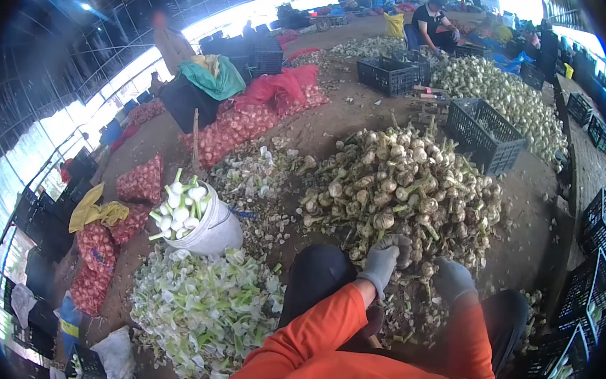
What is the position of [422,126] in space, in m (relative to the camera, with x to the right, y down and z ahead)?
(0.797, -0.416, 1.261)

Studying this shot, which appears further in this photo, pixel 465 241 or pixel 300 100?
pixel 300 100

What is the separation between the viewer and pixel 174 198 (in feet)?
2.368

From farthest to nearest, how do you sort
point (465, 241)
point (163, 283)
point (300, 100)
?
point (300, 100), point (163, 283), point (465, 241)

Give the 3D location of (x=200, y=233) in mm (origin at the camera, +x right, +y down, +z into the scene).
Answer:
(-382, 164, 749)

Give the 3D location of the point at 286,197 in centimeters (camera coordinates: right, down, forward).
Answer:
(-9.3, 4.3, 119.9)

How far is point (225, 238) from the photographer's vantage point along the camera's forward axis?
0.896m

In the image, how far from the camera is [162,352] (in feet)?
2.415

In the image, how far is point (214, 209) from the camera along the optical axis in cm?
81.1

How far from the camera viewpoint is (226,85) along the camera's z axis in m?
1.591

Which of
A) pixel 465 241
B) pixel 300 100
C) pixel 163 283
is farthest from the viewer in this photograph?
pixel 300 100

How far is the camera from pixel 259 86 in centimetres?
148.6

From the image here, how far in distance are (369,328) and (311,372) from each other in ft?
1.859

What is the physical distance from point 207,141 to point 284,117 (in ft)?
2.106

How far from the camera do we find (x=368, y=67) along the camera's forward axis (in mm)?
1778

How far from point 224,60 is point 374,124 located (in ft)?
4.208

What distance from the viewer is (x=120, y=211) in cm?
129.0

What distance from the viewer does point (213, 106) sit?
1.624m

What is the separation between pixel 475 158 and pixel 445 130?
1.042 feet

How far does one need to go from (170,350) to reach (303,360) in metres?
0.864

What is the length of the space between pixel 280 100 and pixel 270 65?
33.3cm
